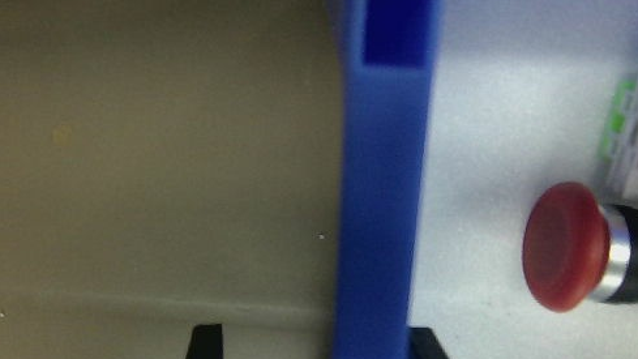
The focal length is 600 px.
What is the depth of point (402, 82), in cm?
8.2
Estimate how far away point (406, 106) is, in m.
0.08
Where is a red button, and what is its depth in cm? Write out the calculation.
Position in the image: (566, 233)
Edge pixels: (565, 183), (565, 310)
Span in pixels = 310 - 183 = 127 px
Actual span ~ 3.7 cm
Depth = focal length * actual span / span in pixels = 600 * 3.7 / 127 = 17.5 cm
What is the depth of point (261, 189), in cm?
23.4
